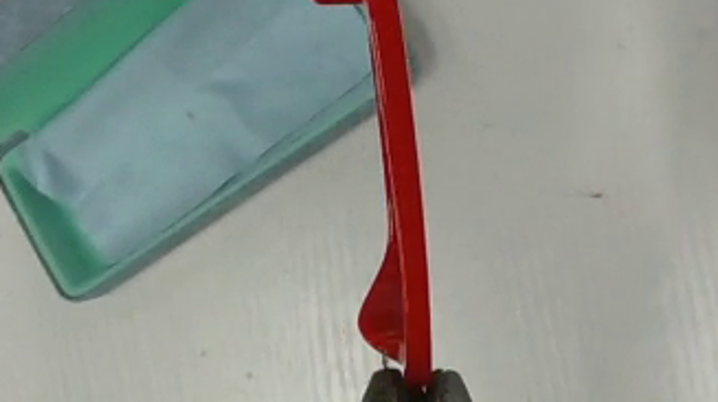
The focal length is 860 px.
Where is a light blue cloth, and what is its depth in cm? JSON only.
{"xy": [244, 62], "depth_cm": 31.3}
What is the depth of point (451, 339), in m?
0.308
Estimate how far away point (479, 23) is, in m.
0.298
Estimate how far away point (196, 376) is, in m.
0.331
